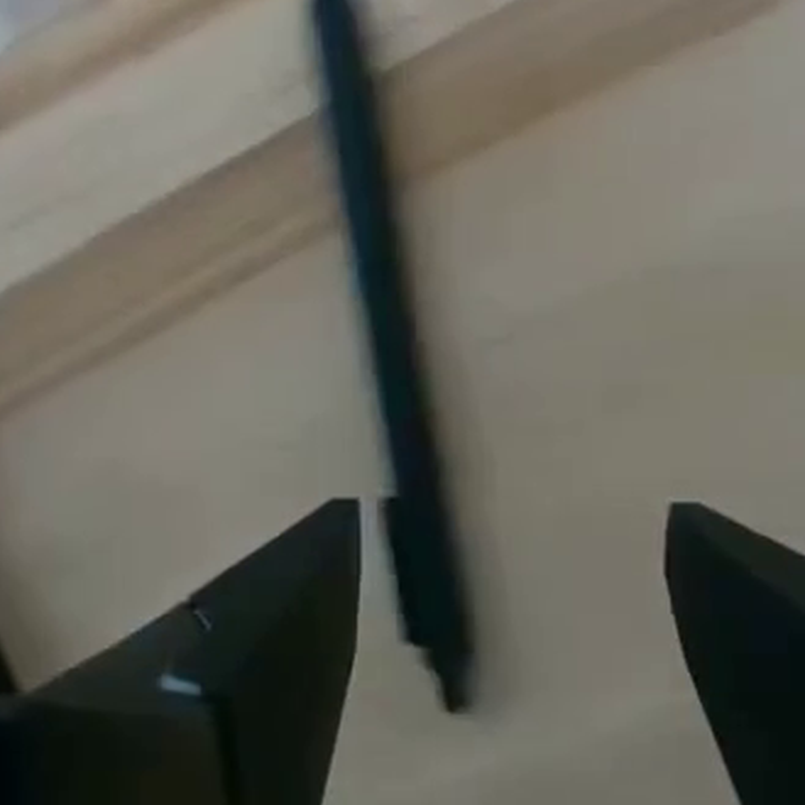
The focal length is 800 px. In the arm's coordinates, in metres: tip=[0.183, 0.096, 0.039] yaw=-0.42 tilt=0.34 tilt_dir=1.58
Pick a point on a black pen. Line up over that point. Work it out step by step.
Black pen: pixel (422, 544)
Where the gripper would land: (531, 481)
Gap right in the image ~ -0.023 m
Gap up in the image ~ -0.013 m
Image right, in the arm's axes = (cos(yaw), sin(yaw)) = (cos(-0.42), sin(-0.42)) = (0.913, -0.408)
Image up, in the arm's axes = (-sin(yaw), cos(yaw)) = (0.408, 0.913)
Move = gap right * image right + gap up * image up = -0.023 * (0.913, -0.408) + (-0.013) * (0.408, 0.913) = (-0.026, -0.002) m
Goal = tip + move = (0.183, 0.096) + (-0.026, -0.002) = (0.157, 0.094) m
Length of the move = sqrt((-0.026)**2 + (-0.002)**2) = 0.026 m
Lined up before moving (within 0.02 m)? 0.026 >= 0.02, so no
